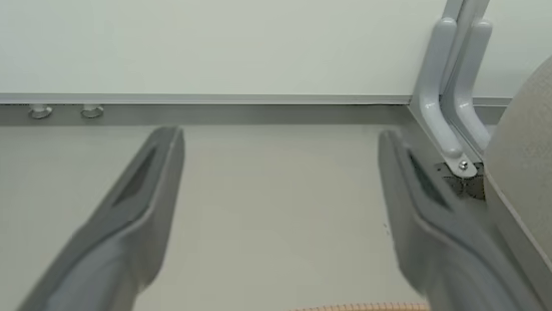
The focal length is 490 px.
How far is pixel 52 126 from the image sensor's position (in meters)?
0.863

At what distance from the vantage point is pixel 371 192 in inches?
33.12

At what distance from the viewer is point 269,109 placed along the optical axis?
99.7 cm

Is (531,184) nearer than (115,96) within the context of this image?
Yes

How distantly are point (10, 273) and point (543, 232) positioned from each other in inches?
26.74

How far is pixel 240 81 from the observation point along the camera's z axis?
851 mm

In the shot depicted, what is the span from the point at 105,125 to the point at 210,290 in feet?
1.309

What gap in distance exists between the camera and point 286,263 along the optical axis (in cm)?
70.3

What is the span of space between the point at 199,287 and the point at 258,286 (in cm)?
8.0

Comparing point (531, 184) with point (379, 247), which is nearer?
point (531, 184)

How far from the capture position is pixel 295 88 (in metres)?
0.881

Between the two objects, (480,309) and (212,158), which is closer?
(480,309)

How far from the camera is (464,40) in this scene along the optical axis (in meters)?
0.870

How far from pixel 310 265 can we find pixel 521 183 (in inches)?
12.04

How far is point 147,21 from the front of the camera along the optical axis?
75.5 centimetres

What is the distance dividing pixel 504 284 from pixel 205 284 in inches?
24.42

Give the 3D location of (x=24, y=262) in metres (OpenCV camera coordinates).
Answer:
(-0.337, 0.144, 0.642)

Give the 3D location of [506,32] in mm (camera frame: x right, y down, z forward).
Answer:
(418, -223, 880)

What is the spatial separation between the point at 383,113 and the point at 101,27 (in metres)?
0.585

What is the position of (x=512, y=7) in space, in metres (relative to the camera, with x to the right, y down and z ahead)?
(0.415, -0.260, 0.850)

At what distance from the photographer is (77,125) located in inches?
34.36

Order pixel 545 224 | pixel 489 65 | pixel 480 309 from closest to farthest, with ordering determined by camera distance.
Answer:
pixel 480 309
pixel 545 224
pixel 489 65

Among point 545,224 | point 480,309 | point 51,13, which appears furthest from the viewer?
point 51,13
